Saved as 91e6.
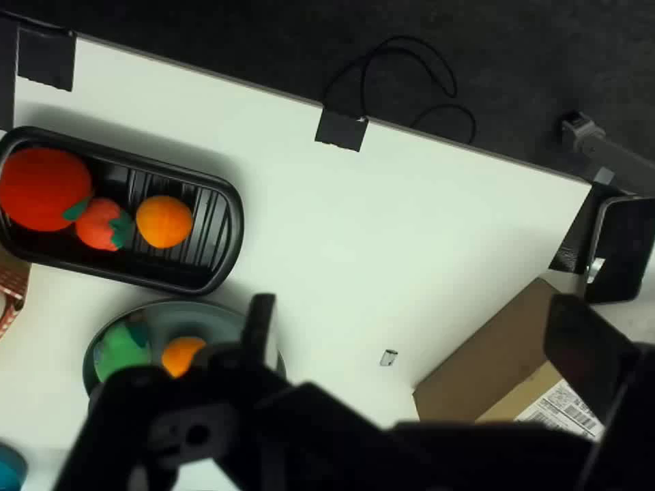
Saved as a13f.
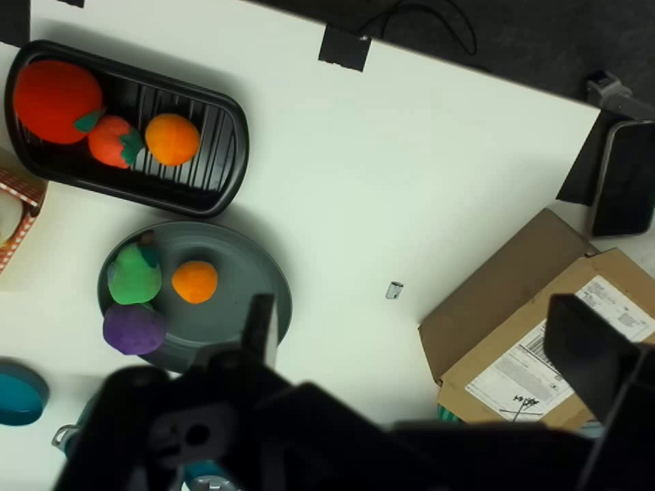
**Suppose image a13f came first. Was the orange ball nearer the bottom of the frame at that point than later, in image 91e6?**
no

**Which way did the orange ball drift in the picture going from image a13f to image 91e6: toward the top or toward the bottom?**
toward the bottom

